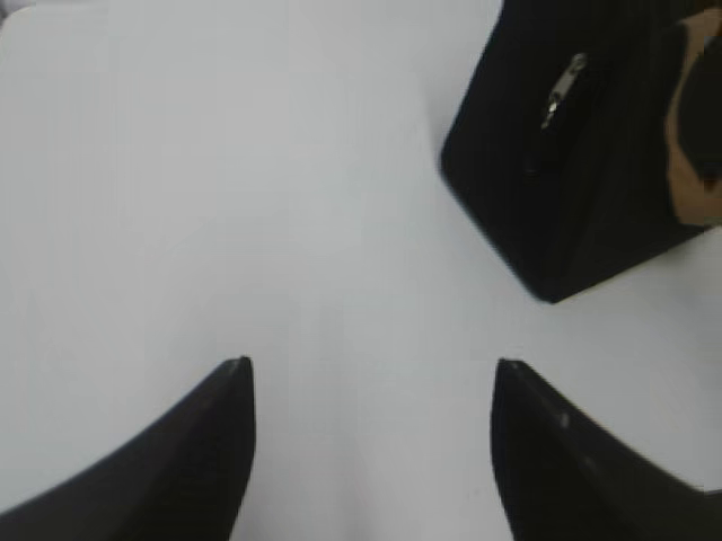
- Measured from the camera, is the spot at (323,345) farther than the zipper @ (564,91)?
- yes
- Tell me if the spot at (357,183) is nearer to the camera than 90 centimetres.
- yes
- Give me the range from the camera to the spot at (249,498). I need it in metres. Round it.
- Somewhere near 0.31 metres.
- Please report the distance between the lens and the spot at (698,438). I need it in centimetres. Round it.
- About 33 centimetres.
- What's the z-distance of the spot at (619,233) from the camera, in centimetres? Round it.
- The depth is 34 centimetres.
